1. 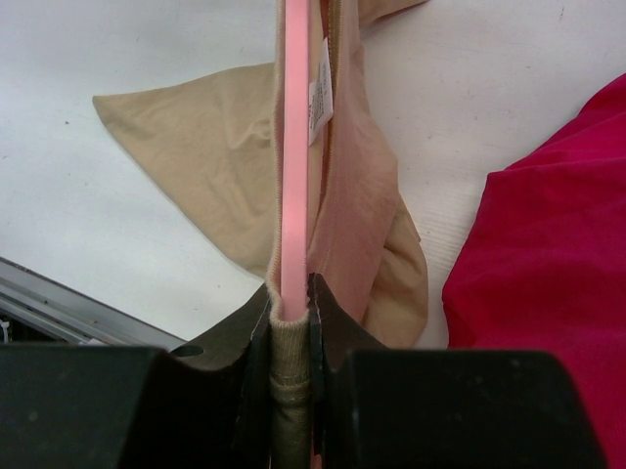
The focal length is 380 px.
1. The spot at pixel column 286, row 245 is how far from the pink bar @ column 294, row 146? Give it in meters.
roughly 0.028 m
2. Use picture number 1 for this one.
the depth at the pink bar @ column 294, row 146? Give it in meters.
roughly 0.107 m
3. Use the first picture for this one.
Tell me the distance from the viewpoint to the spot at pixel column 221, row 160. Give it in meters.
roughly 0.453 m
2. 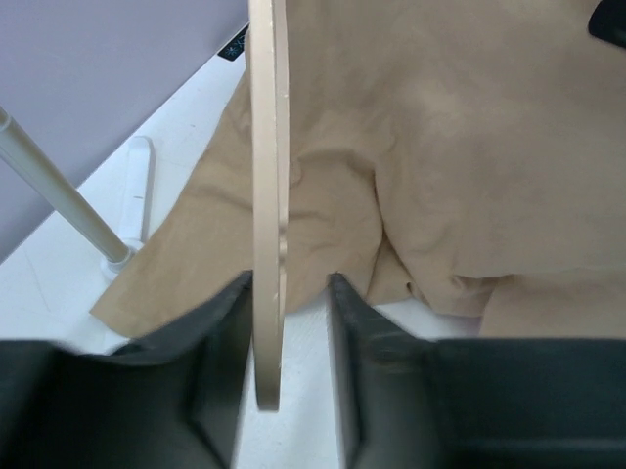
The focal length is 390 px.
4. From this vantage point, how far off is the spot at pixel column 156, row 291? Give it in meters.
roughly 0.452 m
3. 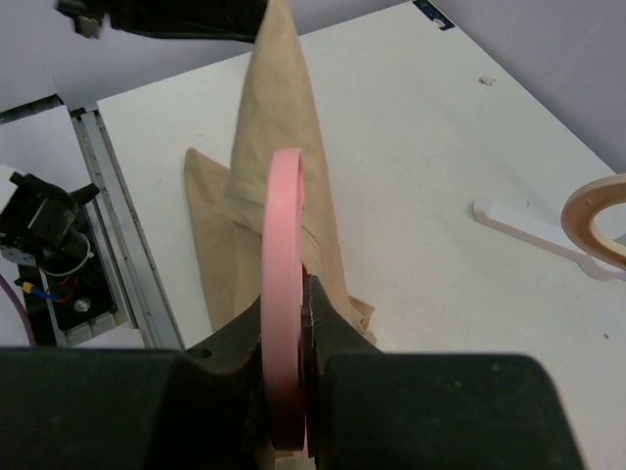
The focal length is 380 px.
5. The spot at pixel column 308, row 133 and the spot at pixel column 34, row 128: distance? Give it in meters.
roughly 0.629 m
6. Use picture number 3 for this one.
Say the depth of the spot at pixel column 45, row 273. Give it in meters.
roughly 0.493 m
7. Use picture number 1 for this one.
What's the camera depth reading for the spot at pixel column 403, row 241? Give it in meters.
roughly 0.358 m
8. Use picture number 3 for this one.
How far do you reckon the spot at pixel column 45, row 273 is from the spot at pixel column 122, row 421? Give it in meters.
roughly 0.571 m
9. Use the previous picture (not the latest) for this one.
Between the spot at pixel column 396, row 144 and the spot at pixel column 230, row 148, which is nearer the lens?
the spot at pixel column 396, row 144
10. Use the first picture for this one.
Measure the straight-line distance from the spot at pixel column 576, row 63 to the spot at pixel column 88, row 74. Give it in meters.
roughly 0.602 m
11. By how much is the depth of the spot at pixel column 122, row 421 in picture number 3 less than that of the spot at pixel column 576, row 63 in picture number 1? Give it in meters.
0.329 m
